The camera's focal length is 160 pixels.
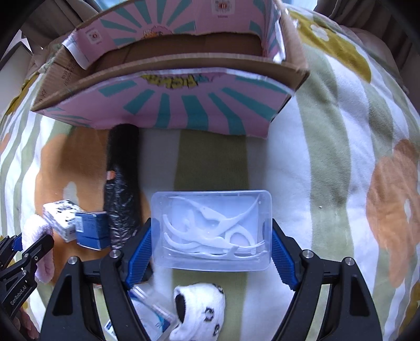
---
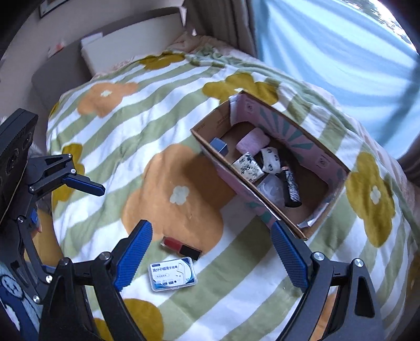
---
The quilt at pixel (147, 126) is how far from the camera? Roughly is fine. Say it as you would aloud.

four hundred sixty millimetres

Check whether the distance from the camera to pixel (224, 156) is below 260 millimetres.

no

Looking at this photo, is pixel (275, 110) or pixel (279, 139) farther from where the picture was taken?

pixel (279, 139)

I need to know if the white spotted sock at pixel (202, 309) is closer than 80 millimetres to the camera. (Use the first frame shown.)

no

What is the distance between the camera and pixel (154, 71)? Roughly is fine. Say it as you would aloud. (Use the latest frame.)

six hundred thirty-two millimetres

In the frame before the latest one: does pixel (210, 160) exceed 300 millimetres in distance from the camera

no

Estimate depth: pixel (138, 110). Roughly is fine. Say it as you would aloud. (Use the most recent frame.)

four hundred ninety-one millimetres

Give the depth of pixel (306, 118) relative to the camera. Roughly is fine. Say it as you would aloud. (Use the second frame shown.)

four hundred thirty-two millimetres

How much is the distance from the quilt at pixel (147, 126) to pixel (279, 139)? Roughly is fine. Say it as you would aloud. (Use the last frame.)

three hundred eighty-nine millimetres

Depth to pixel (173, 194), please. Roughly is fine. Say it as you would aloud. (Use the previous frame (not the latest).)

one hundred twenty millimetres

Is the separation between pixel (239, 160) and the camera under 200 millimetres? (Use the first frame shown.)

yes

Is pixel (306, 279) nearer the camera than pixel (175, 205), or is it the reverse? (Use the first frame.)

pixel (306, 279)

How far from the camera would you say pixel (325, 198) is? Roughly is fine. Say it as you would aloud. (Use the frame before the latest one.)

one hundred forty-five millimetres

